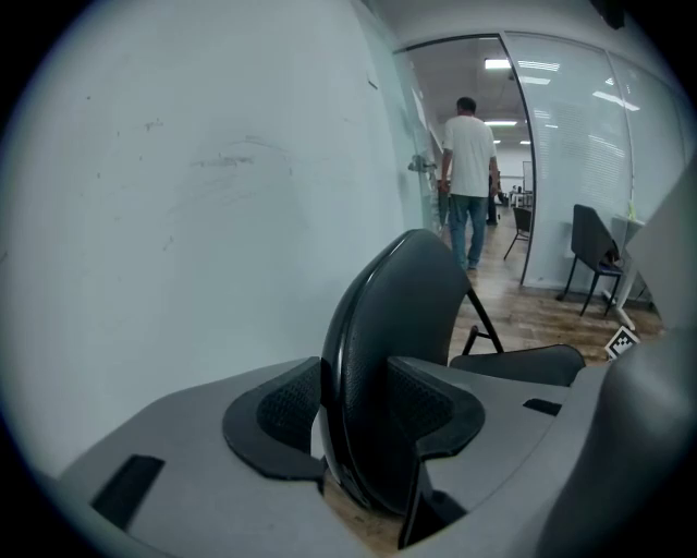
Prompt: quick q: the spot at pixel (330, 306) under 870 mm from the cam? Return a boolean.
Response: true

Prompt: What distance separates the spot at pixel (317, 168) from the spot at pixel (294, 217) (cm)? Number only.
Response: 14.2

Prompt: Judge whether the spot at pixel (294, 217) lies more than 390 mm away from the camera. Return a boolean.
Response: false

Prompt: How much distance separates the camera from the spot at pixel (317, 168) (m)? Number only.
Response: 0.338

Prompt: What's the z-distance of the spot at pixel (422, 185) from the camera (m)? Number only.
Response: 0.693

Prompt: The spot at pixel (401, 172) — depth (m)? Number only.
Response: 0.775

